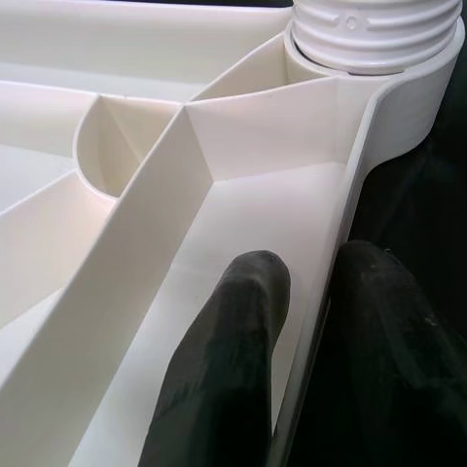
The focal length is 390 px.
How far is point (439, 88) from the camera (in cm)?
12.4
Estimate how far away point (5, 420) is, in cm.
8.2
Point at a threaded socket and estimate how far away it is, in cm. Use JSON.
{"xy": [377, 29], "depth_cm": 10.7}
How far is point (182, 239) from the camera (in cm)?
14.3
